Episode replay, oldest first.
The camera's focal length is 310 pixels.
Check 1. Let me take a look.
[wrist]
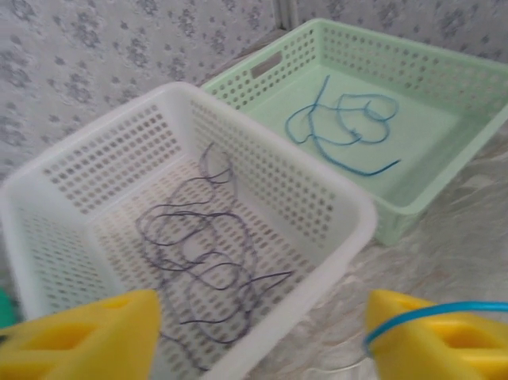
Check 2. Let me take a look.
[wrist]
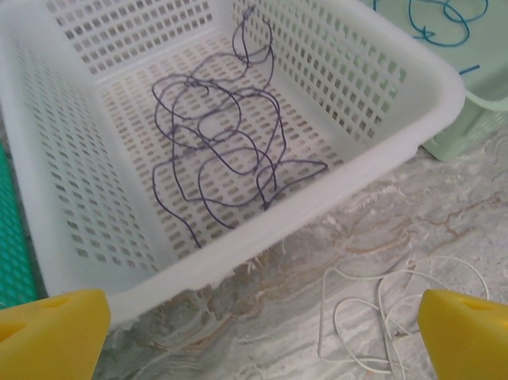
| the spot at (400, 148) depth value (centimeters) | 16.9 |
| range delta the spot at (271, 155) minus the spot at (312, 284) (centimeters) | 5.4 |
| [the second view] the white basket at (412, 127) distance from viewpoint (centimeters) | 17.4 |
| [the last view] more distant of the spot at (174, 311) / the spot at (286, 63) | spot at (286, 63) |
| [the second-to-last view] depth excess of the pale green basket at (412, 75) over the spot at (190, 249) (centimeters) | 7.9 |
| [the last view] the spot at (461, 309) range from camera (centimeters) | 7.6 |
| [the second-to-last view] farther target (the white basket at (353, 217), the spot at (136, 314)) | white basket at (353, 217) |
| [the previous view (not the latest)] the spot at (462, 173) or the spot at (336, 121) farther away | spot at (336, 121) |
